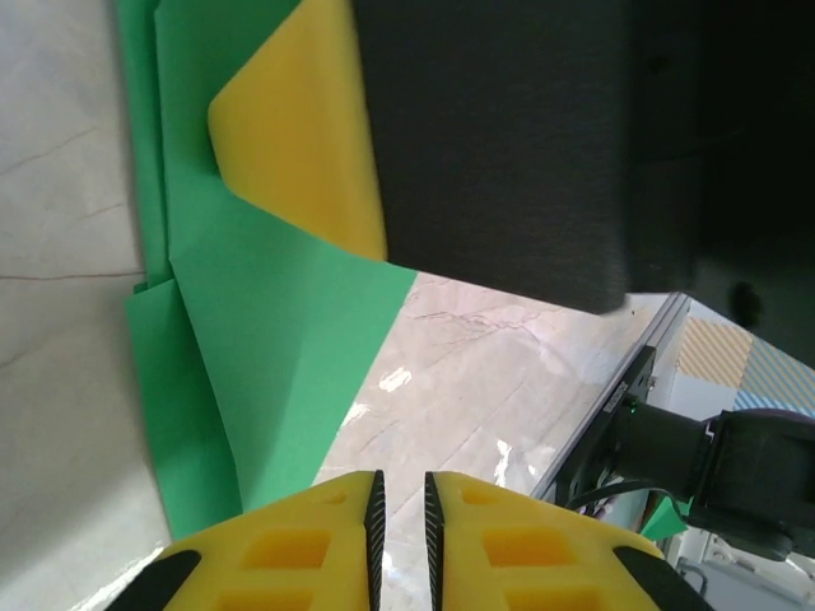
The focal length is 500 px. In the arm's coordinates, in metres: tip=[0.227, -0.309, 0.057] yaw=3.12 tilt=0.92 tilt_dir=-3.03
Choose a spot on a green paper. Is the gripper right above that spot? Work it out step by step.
Green paper: at (194, 465)
Spot straight below the gripper: (265, 423)
Error right in the image ≈ -0.018 m
Error up in the image ≈ 0.000 m
Image right, in the arm's axes = (cos(yaw), sin(yaw)) = (cos(3.12), sin(3.12)) = (-1.000, 0.022)
Image up, in the arm's axes = (-sin(yaw), cos(yaw)) = (-0.022, -1.000)
Move = error right × image right + error up × image up = -0.018 × (-1.000, 0.022) + 0.000 × (-0.022, -1.000) = (0.018, 0.000) m
Target = tip + move = (0.227, -0.309) + (0.018, 0.000) = (0.245, -0.309) m
Distance to move = √(0.018² + 0.000²) = 0.018 m
Lined up (within 0.02 m)? 0.018 < 0.02, so yes
